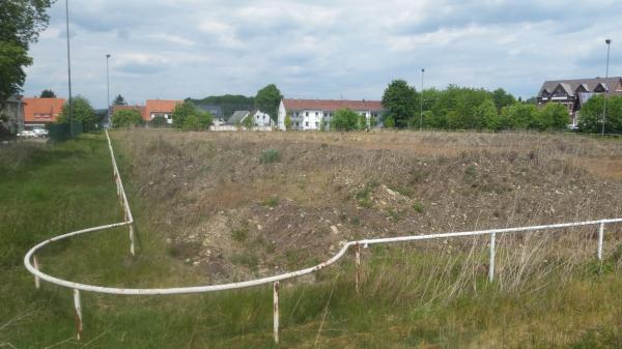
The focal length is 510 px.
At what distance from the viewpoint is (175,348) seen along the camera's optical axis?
14.7 ft

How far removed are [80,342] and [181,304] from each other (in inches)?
50.7

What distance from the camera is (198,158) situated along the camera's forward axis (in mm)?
23141

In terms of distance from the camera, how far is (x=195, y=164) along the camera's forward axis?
21.0 m

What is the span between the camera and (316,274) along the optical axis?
753 centimetres

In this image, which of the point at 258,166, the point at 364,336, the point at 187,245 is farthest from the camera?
the point at 258,166

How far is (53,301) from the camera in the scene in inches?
225

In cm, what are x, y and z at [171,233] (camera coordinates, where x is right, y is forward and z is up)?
(-293, 1066, -124)

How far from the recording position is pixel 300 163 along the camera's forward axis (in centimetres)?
1830

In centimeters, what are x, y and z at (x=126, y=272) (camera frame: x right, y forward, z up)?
(-278, 768, -149)

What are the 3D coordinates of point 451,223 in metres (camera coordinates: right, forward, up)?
(3.30, 11.92, -1.14)

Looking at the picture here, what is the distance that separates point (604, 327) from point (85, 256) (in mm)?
7367

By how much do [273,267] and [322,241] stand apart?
1382 mm

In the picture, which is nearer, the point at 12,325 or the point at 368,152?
the point at 12,325

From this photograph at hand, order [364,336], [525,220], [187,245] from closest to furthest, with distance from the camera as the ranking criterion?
[364,336] < [187,245] < [525,220]

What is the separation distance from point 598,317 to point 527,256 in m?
1.30

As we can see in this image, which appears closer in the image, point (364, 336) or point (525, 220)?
point (364, 336)

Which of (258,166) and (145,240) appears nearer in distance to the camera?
(145,240)

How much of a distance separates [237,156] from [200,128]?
58768mm

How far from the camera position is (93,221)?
11.1 metres

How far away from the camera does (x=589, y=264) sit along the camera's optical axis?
7113 millimetres

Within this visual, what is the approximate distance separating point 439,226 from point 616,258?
4.43 m

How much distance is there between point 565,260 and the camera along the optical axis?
6.91m
